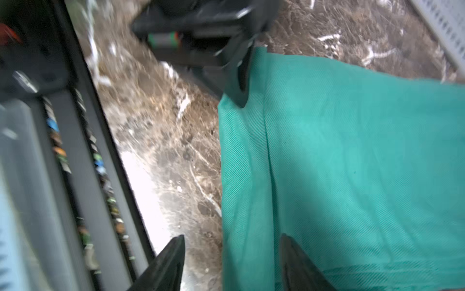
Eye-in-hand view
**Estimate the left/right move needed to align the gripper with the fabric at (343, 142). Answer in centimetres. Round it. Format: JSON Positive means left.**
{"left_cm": -13}

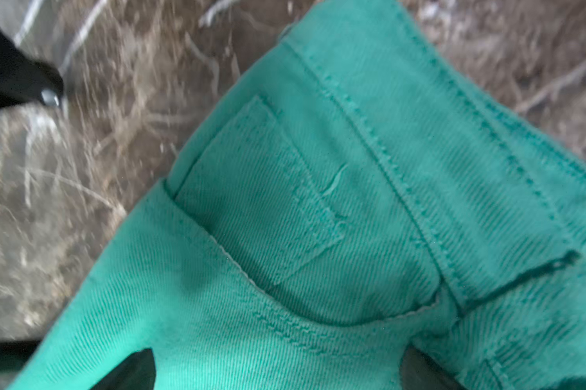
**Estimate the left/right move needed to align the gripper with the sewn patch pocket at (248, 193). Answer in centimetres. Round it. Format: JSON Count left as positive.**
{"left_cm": 1}

